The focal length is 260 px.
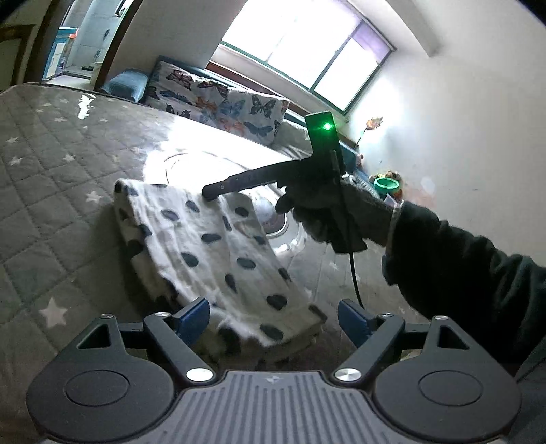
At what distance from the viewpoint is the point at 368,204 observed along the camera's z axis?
12.15 inches

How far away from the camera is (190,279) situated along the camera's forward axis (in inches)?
7.95

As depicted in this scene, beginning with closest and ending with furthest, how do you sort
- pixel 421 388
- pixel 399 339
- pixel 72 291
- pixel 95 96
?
1. pixel 421 388
2. pixel 399 339
3. pixel 72 291
4. pixel 95 96

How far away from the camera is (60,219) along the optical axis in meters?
0.193

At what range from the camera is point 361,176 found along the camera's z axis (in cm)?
268.9

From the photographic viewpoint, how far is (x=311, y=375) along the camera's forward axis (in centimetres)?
6.1

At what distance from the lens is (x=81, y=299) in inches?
6.31

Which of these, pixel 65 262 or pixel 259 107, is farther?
pixel 259 107

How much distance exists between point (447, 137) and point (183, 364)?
278.9cm

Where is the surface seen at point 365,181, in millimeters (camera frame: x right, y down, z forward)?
(984, -643, 2565)

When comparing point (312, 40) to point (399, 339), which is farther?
point (312, 40)

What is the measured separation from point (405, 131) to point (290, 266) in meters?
2.784

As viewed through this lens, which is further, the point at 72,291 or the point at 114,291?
the point at 114,291

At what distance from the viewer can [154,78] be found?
4.674ft

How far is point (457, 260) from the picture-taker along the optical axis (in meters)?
0.266

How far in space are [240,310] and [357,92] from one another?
12.182ft

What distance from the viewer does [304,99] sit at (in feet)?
9.091

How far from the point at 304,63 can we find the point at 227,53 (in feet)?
3.268

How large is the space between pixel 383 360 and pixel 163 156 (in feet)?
1.468

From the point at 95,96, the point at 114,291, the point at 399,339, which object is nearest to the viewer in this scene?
the point at 399,339

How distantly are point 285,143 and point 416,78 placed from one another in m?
1.969

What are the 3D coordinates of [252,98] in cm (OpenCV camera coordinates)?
(-17.8, -117.0, 184.2)

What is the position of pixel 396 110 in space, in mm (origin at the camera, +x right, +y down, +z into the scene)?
(1457, -1566, 2491)
